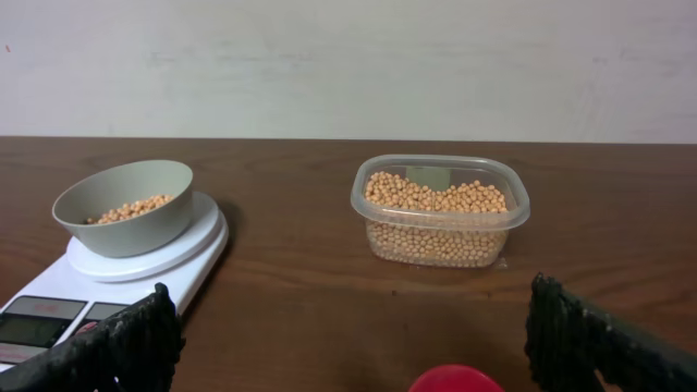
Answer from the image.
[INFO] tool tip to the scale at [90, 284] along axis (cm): 17.9
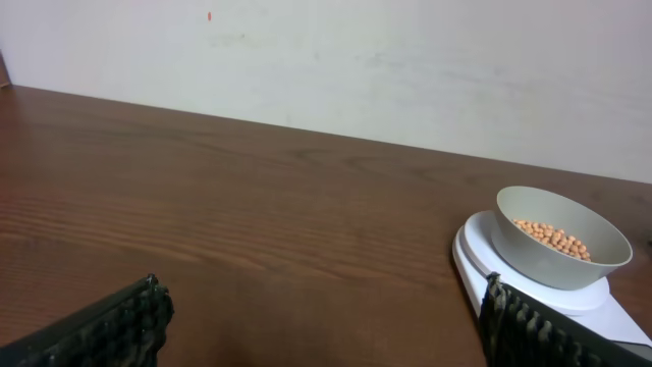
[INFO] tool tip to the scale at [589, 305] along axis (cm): 14.9
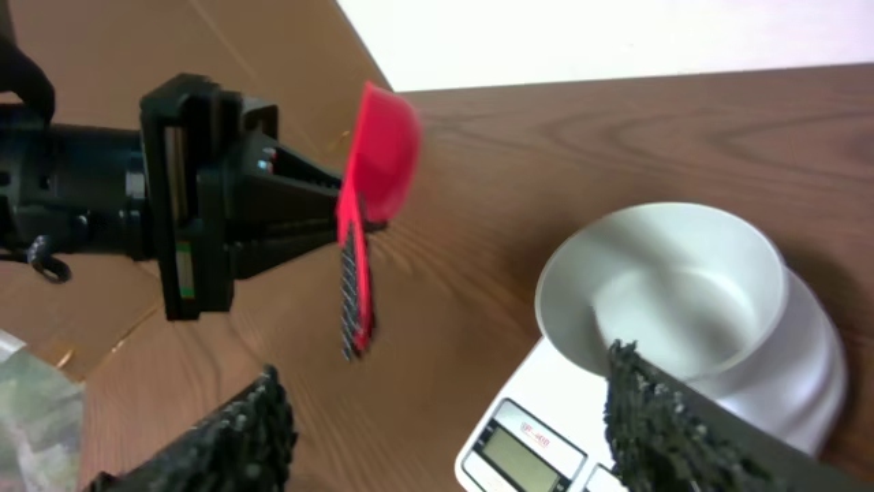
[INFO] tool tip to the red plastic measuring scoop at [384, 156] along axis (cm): 10.7
